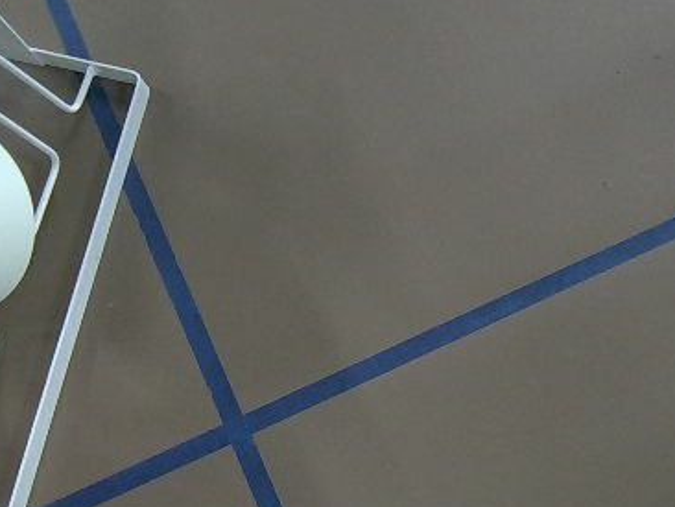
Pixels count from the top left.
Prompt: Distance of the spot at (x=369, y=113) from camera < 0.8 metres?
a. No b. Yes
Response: b

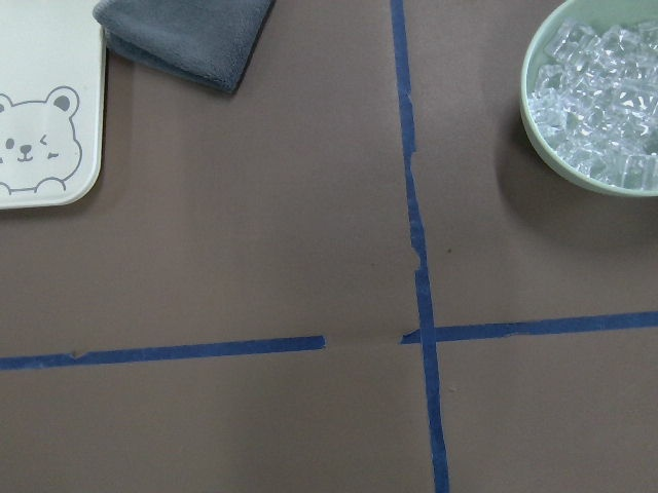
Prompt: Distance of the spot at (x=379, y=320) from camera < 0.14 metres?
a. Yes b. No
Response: b

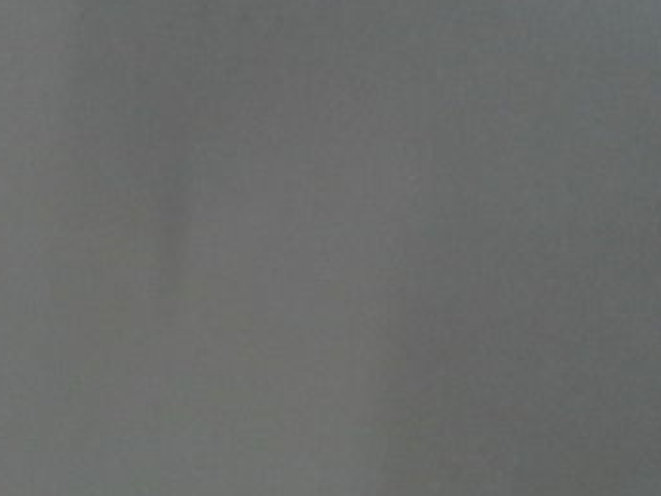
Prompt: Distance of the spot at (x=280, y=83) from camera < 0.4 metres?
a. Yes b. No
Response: a

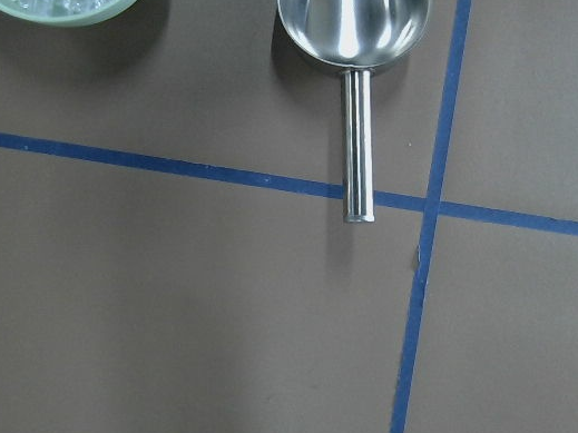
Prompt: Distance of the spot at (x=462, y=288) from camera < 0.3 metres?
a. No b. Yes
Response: a

